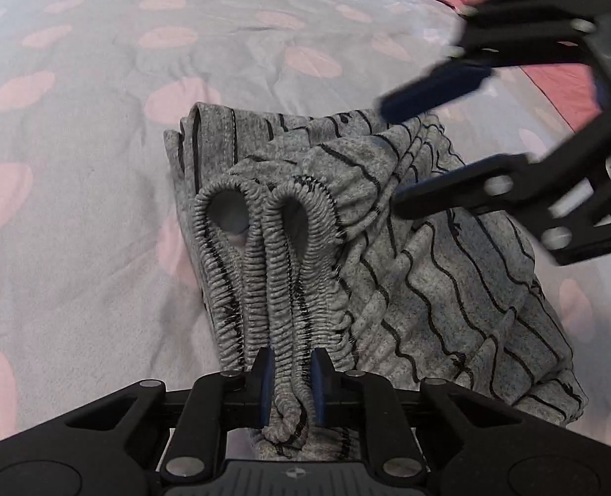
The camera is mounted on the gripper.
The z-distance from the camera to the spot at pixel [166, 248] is 0.215 m.
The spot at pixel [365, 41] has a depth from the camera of 0.487 m.
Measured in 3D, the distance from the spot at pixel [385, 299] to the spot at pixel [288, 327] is 0.052 m.
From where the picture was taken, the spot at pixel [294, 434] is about 0.144 m away.
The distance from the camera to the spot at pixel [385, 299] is 0.177 m.
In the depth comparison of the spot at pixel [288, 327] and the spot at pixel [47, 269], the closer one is the spot at pixel [288, 327].
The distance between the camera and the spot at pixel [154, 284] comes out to 0.200 m.
